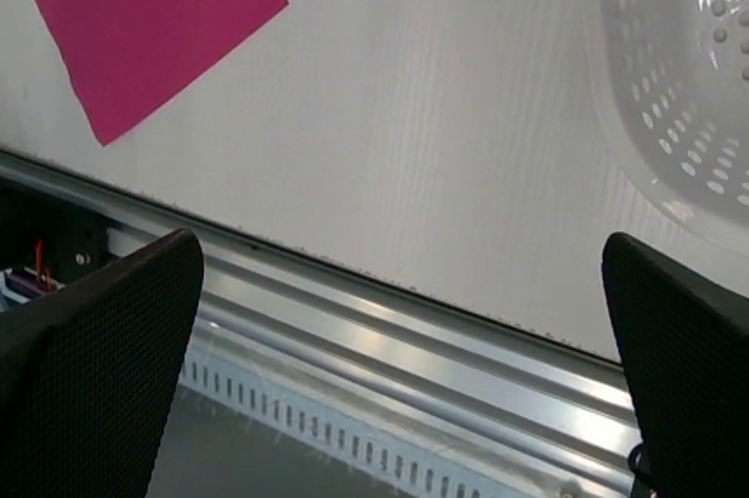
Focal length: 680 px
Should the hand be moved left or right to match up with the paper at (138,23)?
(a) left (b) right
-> a
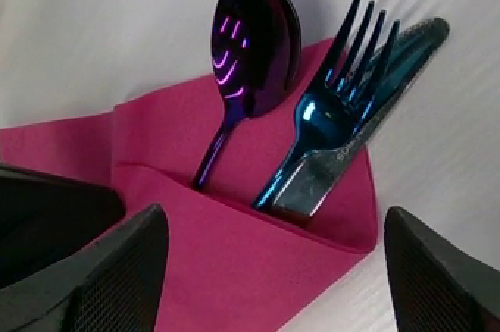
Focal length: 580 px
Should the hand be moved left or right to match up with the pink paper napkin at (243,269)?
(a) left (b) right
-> a
